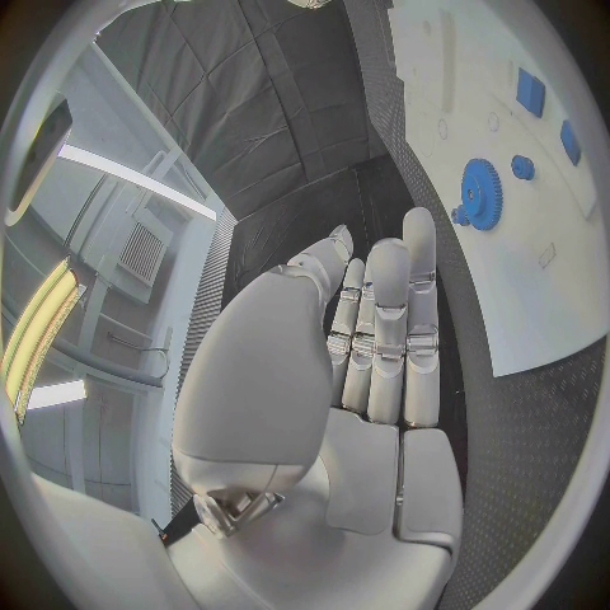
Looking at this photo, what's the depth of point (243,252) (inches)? Roughly 47.0 in.
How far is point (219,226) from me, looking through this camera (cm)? Roughly 148.8 cm.
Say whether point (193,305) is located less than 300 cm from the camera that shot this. Yes.
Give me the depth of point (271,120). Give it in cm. Roughly 83.4 cm.
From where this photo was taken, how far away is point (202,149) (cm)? Roughly 89.6 cm.
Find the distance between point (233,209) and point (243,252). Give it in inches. Roughly 15.3 in.
